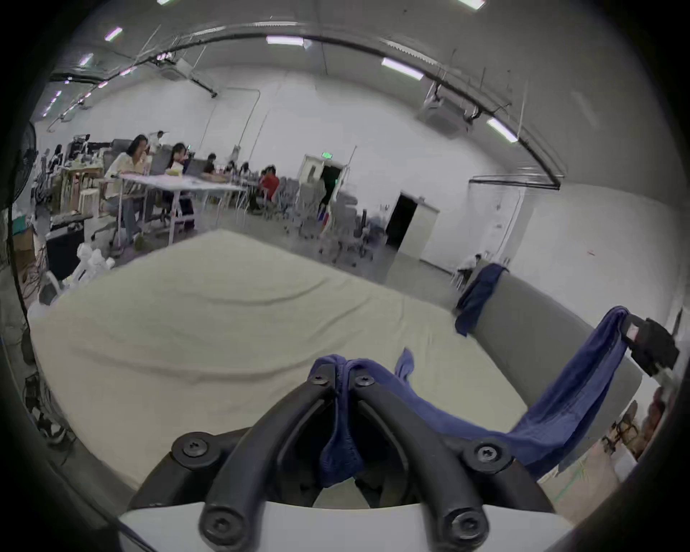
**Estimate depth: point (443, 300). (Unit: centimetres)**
401.4 centimetres.

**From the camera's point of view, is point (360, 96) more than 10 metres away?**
No.

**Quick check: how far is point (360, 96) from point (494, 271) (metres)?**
7.653 metres.

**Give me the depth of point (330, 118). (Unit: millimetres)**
5738 millimetres.

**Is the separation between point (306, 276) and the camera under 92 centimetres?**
No.

